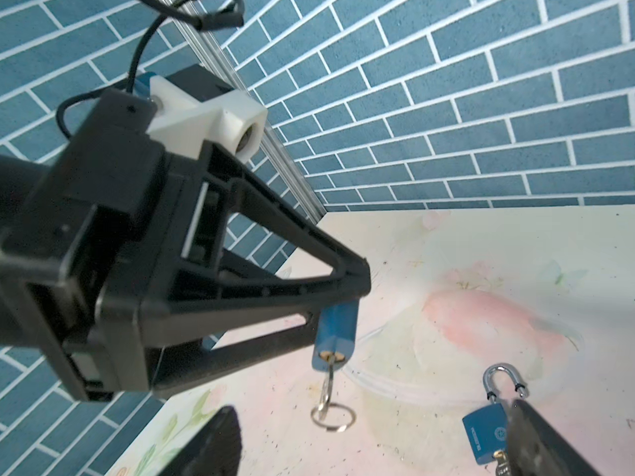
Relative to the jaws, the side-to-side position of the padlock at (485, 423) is 10.3 cm to the right.
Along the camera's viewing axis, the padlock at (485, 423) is 29.4 cm out.
